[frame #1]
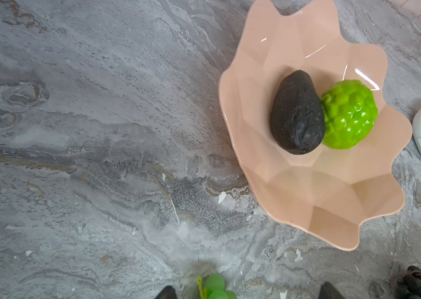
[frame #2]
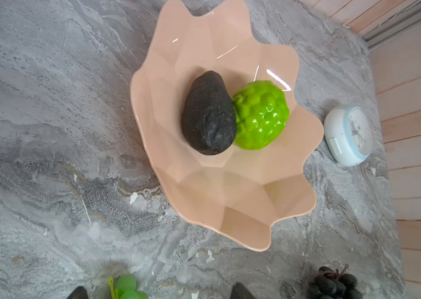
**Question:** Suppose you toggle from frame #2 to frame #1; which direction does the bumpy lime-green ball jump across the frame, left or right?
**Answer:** right

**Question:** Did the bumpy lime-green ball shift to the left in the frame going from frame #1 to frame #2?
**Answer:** yes

